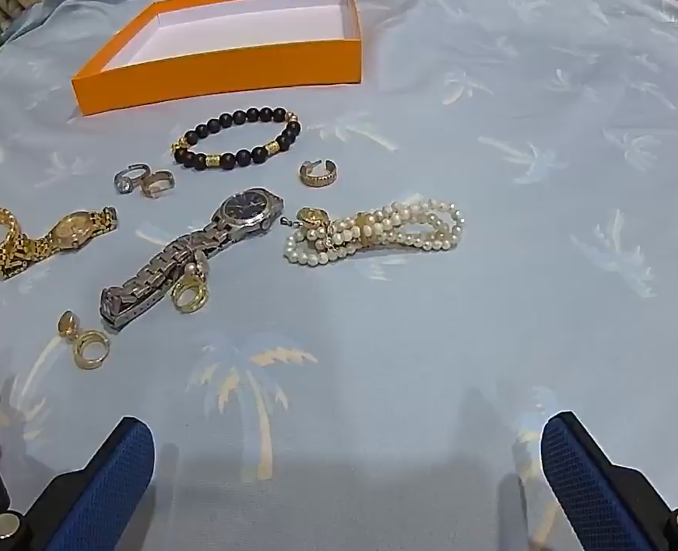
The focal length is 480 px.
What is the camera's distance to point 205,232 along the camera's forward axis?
19.7 centimetres

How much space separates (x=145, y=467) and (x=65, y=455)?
0.165 ft

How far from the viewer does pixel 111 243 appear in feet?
0.665

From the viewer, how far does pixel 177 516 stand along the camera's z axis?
118 millimetres

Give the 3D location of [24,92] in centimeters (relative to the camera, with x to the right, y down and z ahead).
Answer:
(-30.2, -17.8, 36.7)

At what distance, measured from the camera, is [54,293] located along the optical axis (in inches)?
7.18

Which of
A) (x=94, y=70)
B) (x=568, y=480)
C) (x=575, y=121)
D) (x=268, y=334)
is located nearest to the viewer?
(x=568, y=480)

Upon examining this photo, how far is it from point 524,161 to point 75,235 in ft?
0.734

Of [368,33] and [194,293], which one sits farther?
[368,33]

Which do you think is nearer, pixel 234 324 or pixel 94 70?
pixel 234 324

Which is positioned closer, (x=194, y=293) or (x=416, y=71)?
(x=194, y=293)

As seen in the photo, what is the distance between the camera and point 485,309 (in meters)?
0.166

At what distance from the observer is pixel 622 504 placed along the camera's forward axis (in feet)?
0.226

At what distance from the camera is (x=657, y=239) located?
0.188 m

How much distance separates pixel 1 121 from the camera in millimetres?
327

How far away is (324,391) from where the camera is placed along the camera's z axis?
14.7 centimetres

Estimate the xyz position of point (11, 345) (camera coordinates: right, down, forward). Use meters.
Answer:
(-0.134, 0.028, 0.163)

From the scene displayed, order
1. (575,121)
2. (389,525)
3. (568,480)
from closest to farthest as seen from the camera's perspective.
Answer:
1. (568,480)
2. (389,525)
3. (575,121)

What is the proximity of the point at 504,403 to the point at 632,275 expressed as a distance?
8.7 cm

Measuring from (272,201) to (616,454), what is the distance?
0.540ft

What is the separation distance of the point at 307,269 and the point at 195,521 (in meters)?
0.101

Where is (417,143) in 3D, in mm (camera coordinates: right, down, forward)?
(41, -70, 247)

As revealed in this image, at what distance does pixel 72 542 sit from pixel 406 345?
118 mm
